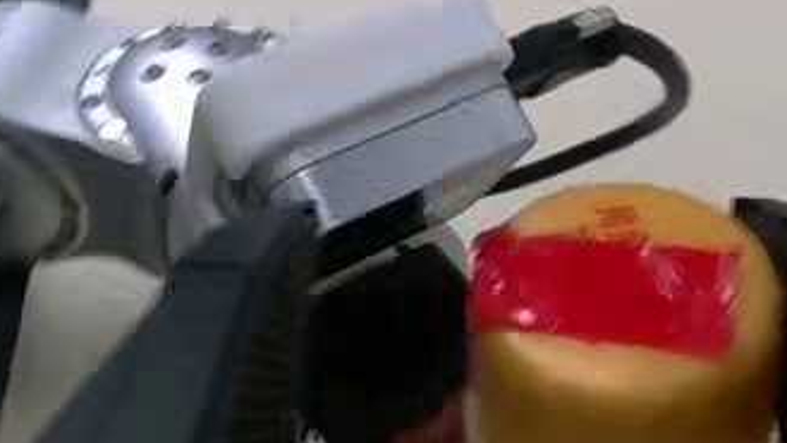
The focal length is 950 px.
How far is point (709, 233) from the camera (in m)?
0.091
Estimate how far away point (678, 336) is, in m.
0.084
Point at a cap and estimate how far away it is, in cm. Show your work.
Position in the image: (625, 302)
Edges: (472, 360), (778, 360)
Span in pixels = 778 − 472 = 306 px
Physical span ≈ 2.8 cm
Depth = focal length × physical span / span in pixels = 950 × 2.8 / 306 = 8.7 cm
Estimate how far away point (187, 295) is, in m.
0.078
